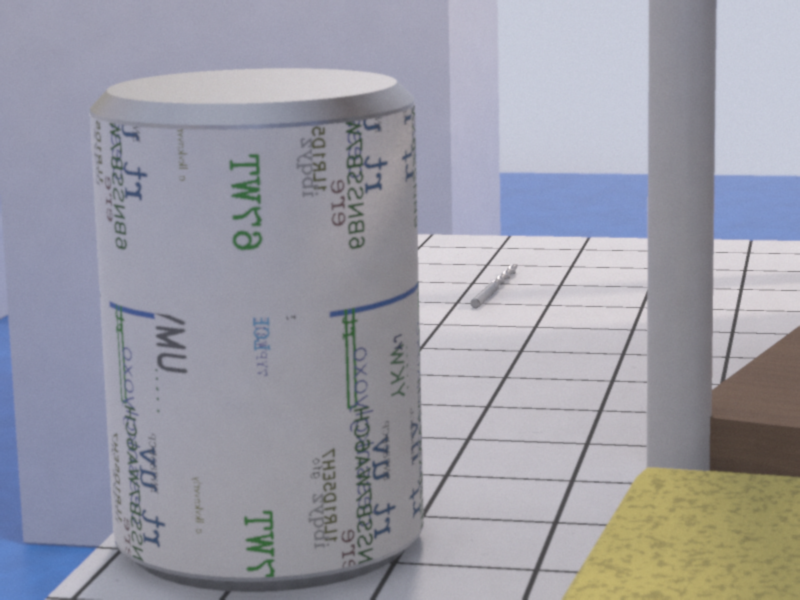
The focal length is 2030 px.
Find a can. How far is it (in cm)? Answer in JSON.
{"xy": [260, 324], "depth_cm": 43.8}
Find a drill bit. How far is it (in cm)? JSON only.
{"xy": [492, 287], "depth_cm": 74.2}
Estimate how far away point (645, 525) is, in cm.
38.7
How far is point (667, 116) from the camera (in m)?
0.508
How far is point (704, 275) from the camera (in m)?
0.517
